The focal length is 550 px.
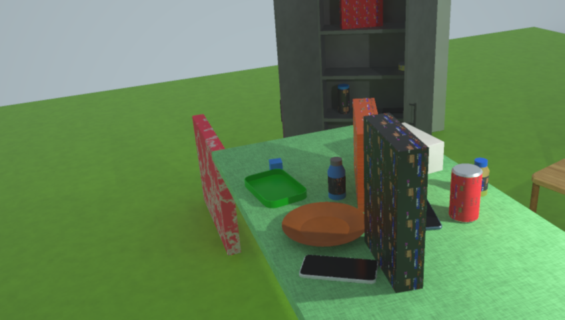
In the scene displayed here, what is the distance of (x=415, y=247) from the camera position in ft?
3.317

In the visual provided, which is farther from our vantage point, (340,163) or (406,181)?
(340,163)

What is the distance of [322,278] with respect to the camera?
3.600 ft

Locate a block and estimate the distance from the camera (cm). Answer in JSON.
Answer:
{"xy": [275, 163], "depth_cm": 154.2}

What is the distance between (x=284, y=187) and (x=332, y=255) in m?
0.342

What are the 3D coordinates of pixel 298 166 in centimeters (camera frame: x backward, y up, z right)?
(-159.6, -1.8, 4.7)

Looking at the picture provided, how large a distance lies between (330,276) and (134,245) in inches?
76.14

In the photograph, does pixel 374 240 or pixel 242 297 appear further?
pixel 242 297

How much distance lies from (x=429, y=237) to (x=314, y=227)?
25.6 cm

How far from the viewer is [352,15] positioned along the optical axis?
2739 mm

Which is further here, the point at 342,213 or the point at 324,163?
the point at 324,163

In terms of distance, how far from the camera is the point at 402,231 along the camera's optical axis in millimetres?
992

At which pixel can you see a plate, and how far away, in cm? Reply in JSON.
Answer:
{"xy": [324, 224], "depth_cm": 128.5}

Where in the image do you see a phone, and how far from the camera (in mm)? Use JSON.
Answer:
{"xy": [339, 269], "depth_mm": 1115}

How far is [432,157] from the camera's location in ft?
4.852

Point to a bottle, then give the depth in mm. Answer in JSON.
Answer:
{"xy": [336, 179], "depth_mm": 1371}

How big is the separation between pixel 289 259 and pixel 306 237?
0.088 meters

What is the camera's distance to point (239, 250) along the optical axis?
8.802ft

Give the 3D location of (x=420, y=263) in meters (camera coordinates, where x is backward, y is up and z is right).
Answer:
(-1.027, -0.191, 0.255)

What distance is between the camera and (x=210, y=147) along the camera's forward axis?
2578mm

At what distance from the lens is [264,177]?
1.538 metres
